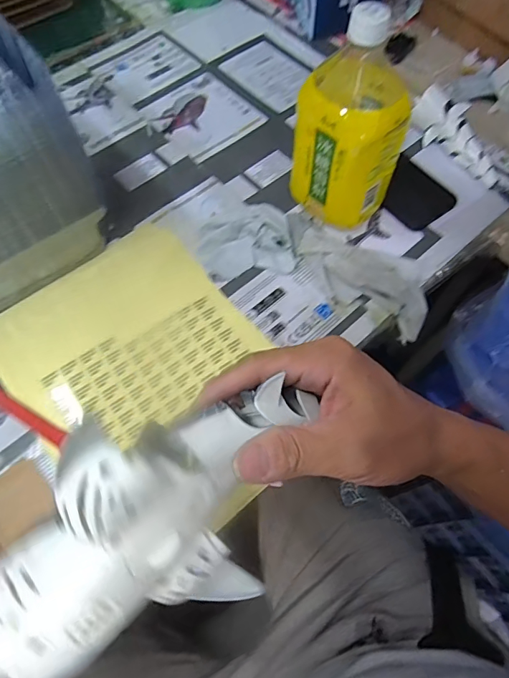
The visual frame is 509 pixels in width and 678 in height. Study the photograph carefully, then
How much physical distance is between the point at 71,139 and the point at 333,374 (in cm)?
31.0

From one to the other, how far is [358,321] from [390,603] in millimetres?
305

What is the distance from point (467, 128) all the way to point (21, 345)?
559 mm

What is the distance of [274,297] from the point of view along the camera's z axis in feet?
1.515

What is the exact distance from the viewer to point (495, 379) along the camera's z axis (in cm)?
44.0

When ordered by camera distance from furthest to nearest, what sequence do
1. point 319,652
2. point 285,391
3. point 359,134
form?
point 319,652 > point 359,134 > point 285,391

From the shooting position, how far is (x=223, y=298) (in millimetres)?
456

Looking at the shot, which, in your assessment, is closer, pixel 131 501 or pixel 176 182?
pixel 131 501

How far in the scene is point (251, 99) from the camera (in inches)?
23.45

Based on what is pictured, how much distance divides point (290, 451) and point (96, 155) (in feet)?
1.592

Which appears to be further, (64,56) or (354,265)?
(64,56)

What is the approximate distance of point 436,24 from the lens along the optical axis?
0.673 m

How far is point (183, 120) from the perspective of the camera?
579mm

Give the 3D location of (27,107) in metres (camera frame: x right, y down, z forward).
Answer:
(-0.179, -0.183, 0.350)

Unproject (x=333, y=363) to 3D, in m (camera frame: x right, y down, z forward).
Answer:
(0.043, 0.013, 0.239)

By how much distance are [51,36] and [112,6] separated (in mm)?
113

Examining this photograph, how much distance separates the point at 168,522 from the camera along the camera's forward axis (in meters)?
0.191

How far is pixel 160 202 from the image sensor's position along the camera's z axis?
0.523 meters

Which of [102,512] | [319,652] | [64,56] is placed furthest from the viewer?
[64,56]

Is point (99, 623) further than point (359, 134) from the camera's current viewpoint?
No

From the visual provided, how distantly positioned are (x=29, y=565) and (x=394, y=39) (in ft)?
2.596

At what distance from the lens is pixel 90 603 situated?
6.93 inches

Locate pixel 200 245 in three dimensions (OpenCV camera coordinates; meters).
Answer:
(-0.059, -0.102, 0.480)
